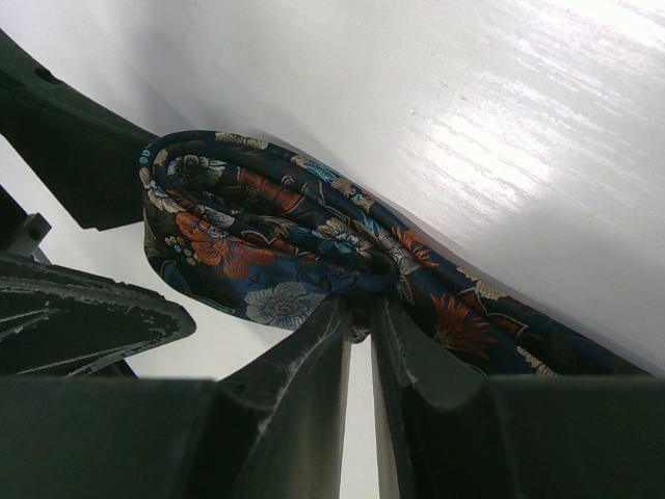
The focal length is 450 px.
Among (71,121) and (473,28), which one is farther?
(71,121)

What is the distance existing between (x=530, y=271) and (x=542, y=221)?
0.015m

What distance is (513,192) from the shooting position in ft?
0.382

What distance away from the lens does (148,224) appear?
6.08 inches

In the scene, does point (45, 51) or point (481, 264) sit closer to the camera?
point (481, 264)

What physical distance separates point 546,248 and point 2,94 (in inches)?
7.68

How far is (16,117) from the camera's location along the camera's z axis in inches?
7.06

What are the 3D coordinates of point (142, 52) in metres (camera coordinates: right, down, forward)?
(-0.089, -0.093, 0.218)

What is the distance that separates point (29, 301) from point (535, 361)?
5.58 inches

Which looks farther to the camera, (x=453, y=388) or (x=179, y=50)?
(x=179, y=50)

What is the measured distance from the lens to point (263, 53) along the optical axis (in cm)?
16.5

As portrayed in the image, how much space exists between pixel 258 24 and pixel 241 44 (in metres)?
0.012

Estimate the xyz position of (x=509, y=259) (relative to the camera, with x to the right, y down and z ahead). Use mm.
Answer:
(50, 3, 123)

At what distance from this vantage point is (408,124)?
13.2 centimetres

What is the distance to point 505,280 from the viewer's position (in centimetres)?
12.5

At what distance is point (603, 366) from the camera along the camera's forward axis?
109 mm

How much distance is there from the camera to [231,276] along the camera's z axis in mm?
149
